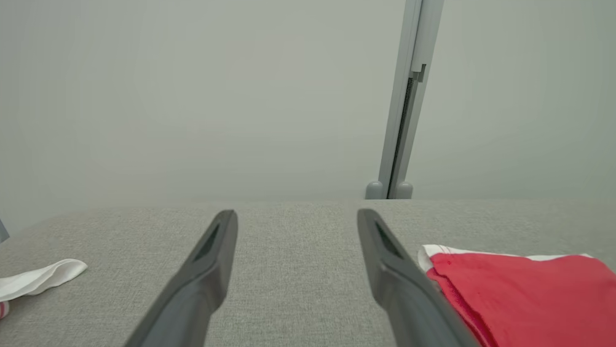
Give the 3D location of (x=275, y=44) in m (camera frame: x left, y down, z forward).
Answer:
(0.063, -0.248, 0.601)

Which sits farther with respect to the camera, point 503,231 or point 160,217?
point 160,217

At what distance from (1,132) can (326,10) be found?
740mm

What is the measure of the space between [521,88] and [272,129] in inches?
21.39

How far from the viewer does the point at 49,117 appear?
24.77 inches

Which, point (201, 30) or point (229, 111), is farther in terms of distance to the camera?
point (229, 111)

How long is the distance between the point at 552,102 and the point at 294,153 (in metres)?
0.581

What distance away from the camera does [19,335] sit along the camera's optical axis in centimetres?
20.0

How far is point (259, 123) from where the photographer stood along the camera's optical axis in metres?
0.664

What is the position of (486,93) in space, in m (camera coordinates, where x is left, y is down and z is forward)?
(-0.381, -0.171, 0.656)

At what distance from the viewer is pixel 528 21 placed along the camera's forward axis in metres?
0.599

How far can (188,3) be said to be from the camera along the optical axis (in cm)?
56.3

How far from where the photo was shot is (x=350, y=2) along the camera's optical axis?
57.9 cm

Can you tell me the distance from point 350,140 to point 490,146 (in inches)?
13.00

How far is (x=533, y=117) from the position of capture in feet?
2.241

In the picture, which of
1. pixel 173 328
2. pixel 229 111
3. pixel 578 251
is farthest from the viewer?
pixel 229 111

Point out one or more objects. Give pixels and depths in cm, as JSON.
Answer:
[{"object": "garment", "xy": [562, 312], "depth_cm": 16.1}]

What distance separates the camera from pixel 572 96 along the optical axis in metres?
0.665
